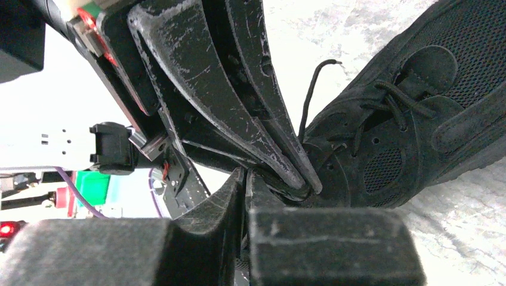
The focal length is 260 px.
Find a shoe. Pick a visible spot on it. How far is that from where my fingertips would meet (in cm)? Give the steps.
Where the fingertips would meet: at (247, 174), depth ~ 14.9 cm
Shoe: at (410, 129), depth ~ 14.4 cm
Ahead = object depth - fingertip depth = 14.4 - 14.9 = -0.5 cm
Right of the fingertips ~ 9.1 cm
Down from the fingertips ~ -2.6 cm
Straight-line distance = sqrt(ahead**2 + right**2 + down**2) = sqrt((-0.5)**2 + 9.1**2 + (-2.6)**2) = 9.5 cm
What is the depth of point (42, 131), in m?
0.365
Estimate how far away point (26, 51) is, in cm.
14.9
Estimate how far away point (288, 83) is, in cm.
30.7
